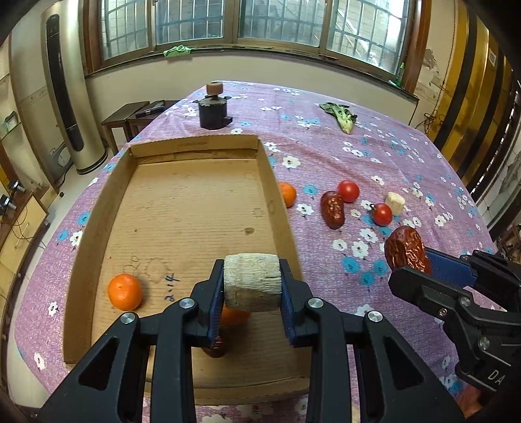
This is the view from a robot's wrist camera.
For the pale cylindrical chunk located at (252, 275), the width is 2.9 cm.
